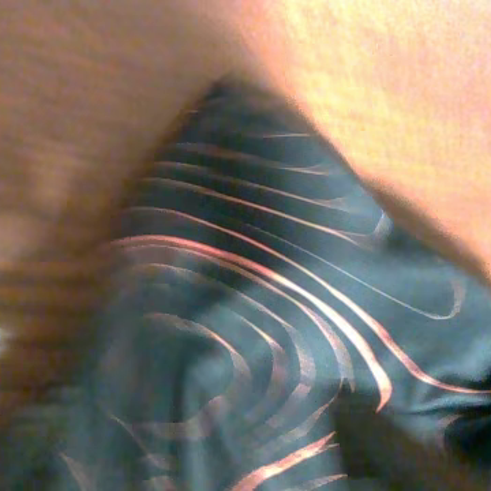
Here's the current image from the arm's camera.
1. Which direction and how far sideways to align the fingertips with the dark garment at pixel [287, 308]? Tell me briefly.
Roughly 3.2 cm right.
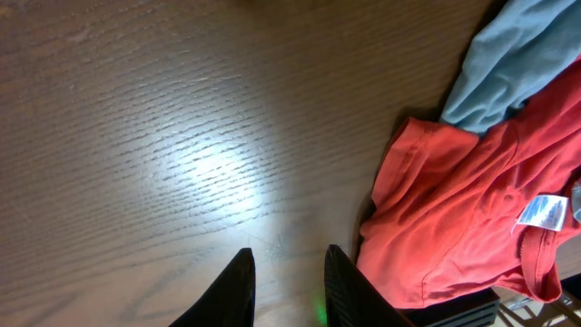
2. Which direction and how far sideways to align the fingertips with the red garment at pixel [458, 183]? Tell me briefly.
Roughly 12.3 cm right.
